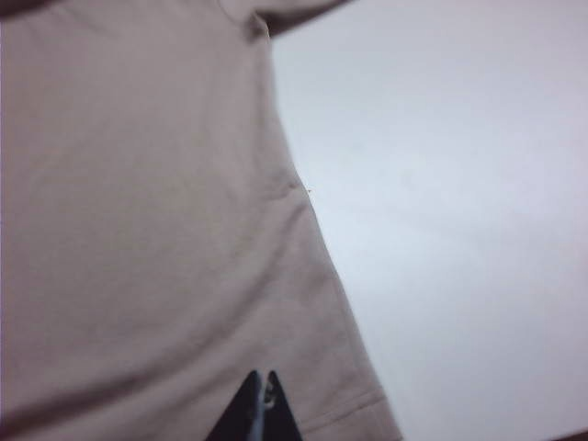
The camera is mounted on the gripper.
Compared to the beige cloth located at (139,211), how much farther from the lens is pixel (116,25)? Answer in a sentence. Answer: That's about 16.0 cm.
Compared to pixel (265,345), how much farther from the lens is pixel (334,52)? Answer in a sentence. Answer: That's about 13.8 cm.
Compared to pixel (247,52), how much farther from the lens is pixel (65,15)? Answer in a sentence. Answer: That's about 10.9 cm.
Is pixel (558,105) more than 60 cm from where the picture was taken? Write 1 for yes and 0 for no. Answer: 0
